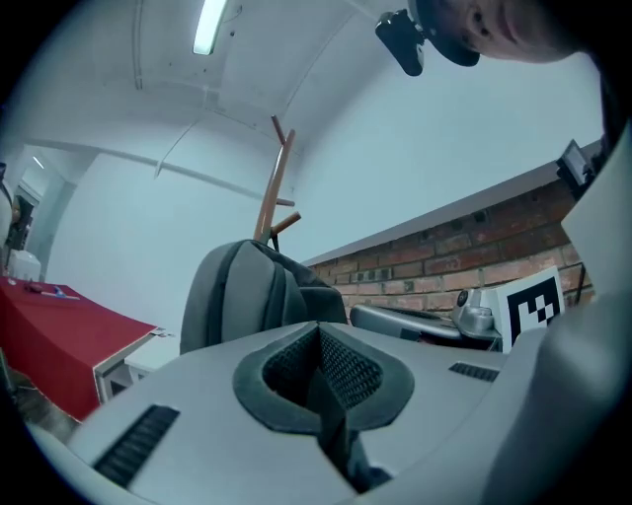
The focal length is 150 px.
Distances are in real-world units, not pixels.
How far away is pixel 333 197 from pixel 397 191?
41.8cm

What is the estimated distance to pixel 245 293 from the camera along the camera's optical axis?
12.7 cm

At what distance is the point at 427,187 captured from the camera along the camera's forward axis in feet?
1.16

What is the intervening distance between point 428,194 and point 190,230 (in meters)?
1.54

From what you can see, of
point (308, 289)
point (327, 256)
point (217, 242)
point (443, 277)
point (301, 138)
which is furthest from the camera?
point (301, 138)

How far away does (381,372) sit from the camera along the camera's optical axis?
0.05 meters

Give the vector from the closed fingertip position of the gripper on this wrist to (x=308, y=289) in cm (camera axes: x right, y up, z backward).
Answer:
(-2.5, -1.3, -13.1)

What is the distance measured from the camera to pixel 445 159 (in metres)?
0.31

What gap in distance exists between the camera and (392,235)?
487mm

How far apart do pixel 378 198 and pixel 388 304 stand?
15.92 inches

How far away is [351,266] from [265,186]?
1.26 metres

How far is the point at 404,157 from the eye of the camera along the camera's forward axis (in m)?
0.44

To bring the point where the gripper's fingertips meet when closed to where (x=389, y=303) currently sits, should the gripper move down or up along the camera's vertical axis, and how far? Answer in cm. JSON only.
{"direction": "down", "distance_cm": 15.4}

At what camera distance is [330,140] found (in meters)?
1.07

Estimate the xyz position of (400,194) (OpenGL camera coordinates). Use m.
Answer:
(0.266, 0.179, -0.433)

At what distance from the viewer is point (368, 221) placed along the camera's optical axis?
1.758 feet

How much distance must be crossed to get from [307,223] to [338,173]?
391mm

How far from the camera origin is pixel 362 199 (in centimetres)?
59.2

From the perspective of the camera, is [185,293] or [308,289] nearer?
[308,289]

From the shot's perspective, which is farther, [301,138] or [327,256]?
[301,138]

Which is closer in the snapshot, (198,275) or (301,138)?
(198,275)

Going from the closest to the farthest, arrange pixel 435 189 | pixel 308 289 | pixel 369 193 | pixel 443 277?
pixel 308 289
pixel 435 189
pixel 443 277
pixel 369 193

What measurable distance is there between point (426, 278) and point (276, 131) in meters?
0.67

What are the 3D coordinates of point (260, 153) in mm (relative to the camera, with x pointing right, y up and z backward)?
(-679, 1118, -1482)

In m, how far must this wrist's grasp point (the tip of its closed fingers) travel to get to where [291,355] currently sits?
0.04

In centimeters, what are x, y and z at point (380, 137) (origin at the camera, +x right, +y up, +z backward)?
(28.6, 52.0, -56.3)

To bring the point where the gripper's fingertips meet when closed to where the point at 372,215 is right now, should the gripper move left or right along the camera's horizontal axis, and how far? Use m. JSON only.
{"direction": "right", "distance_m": 0.192}
